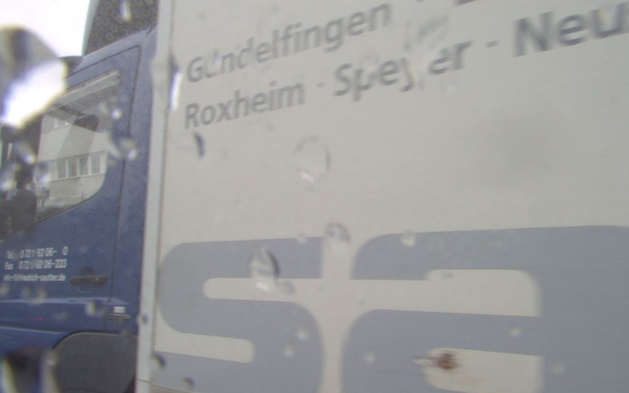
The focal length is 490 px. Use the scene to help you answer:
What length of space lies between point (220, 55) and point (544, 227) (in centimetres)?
90

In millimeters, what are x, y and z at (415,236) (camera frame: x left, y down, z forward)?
(-243, 94, 1176)

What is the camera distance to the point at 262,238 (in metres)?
1.67

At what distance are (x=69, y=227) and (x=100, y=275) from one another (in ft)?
1.21

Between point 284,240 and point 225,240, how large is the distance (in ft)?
0.93

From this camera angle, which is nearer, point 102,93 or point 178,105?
point 178,105

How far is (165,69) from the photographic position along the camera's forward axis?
5.28 ft

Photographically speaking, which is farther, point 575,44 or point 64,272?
point 64,272

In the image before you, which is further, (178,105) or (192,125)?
(192,125)

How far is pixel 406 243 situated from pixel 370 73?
17.6 inches

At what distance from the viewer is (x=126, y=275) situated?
6.25ft

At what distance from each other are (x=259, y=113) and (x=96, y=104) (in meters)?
1.67

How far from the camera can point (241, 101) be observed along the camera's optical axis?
133 centimetres

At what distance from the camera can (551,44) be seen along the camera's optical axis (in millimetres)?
1127

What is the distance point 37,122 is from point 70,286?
0.79 meters

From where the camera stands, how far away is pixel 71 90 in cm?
247

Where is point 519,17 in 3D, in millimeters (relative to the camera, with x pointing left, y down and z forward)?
(-455, -381, 1134)

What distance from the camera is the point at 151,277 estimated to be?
185cm

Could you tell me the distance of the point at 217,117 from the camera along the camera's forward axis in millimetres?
1361

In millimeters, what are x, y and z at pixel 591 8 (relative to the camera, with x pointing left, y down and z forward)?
(-600, -390, 1112)

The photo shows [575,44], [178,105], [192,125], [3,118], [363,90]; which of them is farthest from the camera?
[3,118]

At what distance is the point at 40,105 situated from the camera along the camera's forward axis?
2.34 metres

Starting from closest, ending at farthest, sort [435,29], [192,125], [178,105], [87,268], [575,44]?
[575,44]
[435,29]
[178,105]
[192,125]
[87,268]
